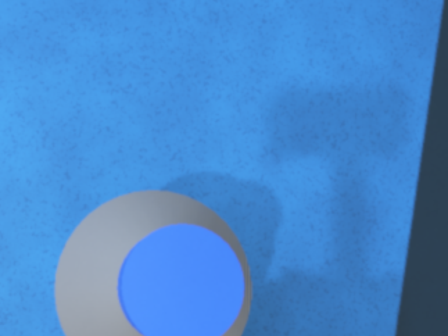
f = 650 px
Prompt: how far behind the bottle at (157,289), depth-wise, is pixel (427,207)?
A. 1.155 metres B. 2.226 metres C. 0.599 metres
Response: A

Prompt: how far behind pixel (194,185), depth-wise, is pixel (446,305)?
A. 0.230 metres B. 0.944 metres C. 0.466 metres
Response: B

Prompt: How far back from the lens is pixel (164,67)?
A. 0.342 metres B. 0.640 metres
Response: A

